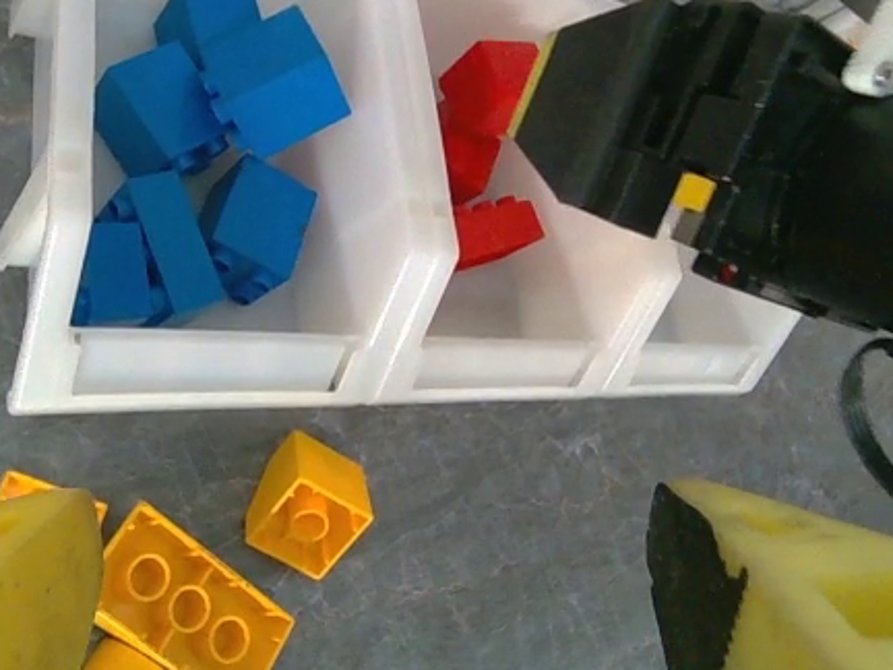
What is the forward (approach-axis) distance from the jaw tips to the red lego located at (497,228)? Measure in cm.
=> 25.0 centimeters.
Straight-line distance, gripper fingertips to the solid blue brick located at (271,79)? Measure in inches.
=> 7.9 inches.
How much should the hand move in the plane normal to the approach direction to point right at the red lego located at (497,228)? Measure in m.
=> 0.055 meters to the right and 0.084 meters down.
